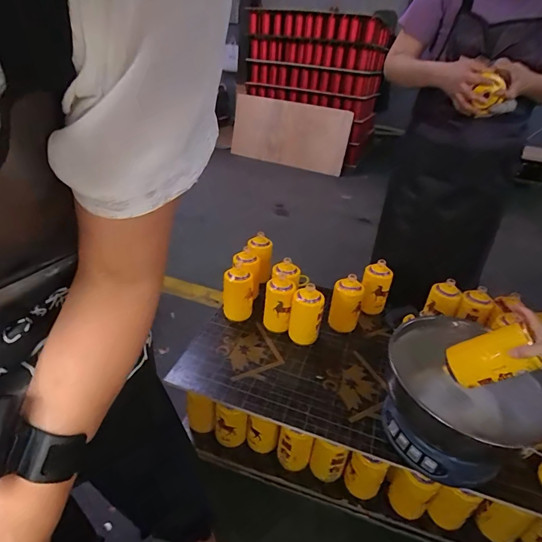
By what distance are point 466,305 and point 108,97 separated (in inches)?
46.26

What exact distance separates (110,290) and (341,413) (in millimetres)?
761

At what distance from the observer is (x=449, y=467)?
29.63 inches

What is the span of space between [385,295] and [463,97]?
1.949 feet

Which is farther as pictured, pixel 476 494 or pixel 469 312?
pixel 469 312

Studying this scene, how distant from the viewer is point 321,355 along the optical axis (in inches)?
42.48

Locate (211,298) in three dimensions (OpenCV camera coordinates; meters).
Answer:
(-0.287, 0.132, 1.784)

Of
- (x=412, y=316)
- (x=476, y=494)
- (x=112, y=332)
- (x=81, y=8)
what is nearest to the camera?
(x=81, y=8)

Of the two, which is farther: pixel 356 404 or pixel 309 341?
pixel 309 341

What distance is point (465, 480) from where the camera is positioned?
764 millimetres

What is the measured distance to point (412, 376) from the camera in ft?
2.913

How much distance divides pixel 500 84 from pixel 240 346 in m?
0.957

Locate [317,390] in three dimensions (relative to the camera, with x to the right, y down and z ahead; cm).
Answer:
(12.2, 31.5, 96.8)

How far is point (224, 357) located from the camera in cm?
104.3

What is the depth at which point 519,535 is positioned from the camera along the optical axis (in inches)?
34.21

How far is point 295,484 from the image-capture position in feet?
3.168

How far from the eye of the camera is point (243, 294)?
113.1 centimetres

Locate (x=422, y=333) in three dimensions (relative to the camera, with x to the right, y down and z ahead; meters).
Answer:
(0.362, 0.149, 0.882)

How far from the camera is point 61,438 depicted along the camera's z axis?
29.0 centimetres

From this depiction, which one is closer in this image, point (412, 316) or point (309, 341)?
point (412, 316)

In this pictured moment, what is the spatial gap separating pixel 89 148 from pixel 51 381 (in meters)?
0.202

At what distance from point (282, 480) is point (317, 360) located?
327 millimetres

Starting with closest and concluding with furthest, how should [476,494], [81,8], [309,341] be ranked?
[81,8]
[476,494]
[309,341]
